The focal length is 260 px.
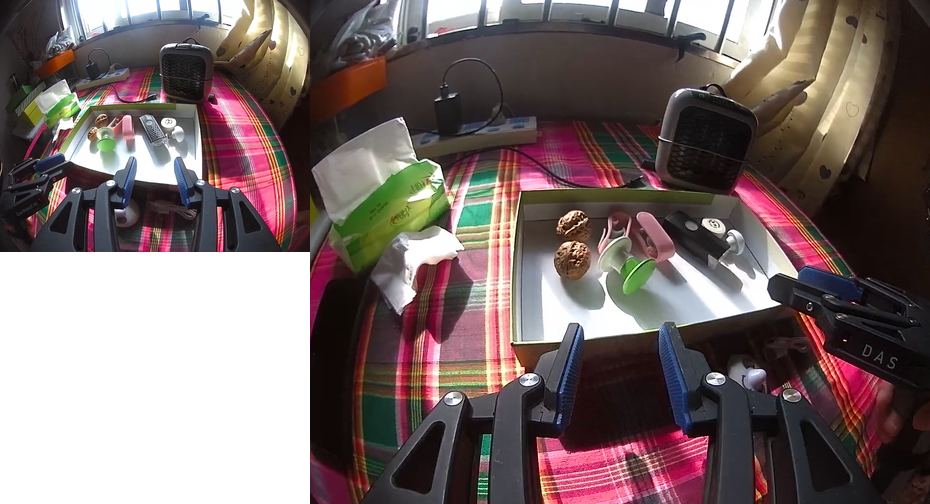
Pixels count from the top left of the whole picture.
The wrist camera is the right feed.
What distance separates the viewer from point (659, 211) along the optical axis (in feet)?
0.878

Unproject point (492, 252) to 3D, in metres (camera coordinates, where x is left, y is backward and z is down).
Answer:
(0.110, -0.206, 0.000)

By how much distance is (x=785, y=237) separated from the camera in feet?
1.019

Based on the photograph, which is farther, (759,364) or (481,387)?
(759,364)

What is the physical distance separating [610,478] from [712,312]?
0.147 m

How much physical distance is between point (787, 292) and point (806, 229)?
28.8 centimetres

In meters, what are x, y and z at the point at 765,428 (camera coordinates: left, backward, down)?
(-0.046, -0.058, 0.055)

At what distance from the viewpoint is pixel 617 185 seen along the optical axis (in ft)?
1.034

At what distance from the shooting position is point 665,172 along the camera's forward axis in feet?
1.039

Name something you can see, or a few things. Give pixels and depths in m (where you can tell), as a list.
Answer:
- green tissue pack (385,200)
- power strip (473,140): 0.331 m
- crumpled tissue (414,255): 0.160 m
- black remote (694,237): 0.229 m
- grey desk fan (707,140): 0.279 m
- pink clip (656,237): 0.218 m

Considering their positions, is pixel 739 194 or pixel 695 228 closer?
pixel 695 228

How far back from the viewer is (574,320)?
17.5cm

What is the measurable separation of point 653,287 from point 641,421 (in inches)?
4.17

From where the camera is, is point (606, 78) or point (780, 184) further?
point (780, 184)

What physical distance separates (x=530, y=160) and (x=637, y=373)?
0.994ft

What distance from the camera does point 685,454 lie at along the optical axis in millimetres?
120

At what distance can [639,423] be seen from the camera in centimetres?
13.3

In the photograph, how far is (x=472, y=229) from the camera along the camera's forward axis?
22.1 centimetres
